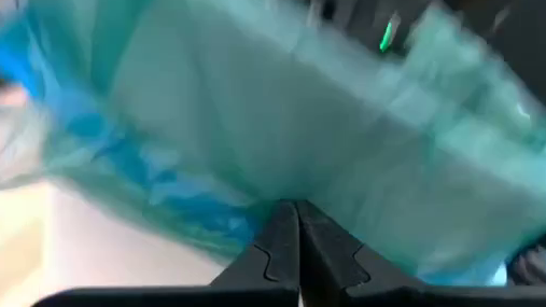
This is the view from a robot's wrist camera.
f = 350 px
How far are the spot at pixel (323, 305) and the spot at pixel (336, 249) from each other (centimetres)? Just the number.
1.2
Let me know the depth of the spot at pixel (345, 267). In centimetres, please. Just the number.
6.5
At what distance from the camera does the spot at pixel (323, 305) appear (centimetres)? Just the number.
7.2
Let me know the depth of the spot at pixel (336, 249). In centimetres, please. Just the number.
7.2
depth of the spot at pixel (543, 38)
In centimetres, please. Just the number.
199.5
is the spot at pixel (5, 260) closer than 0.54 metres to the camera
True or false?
true
